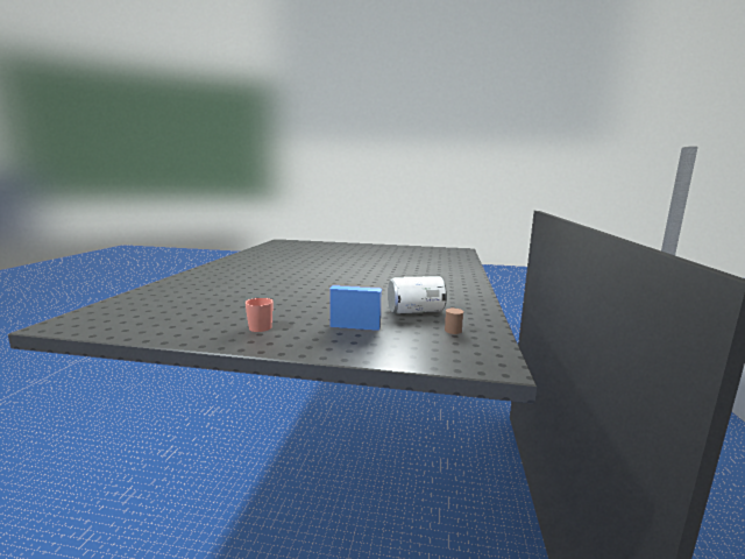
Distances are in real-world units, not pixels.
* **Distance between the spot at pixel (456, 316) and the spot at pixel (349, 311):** 197 millimetres
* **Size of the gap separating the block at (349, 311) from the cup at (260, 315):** 105 millimetres
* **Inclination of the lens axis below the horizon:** 14°
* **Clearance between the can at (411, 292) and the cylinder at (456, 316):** 64 millimetres
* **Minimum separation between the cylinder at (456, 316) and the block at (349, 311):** 121 millimetres
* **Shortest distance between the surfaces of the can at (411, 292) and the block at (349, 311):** 56 millimetres
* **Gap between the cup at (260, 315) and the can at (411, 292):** 239 millimetres
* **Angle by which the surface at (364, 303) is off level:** 90°
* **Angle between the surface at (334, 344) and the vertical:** 90°
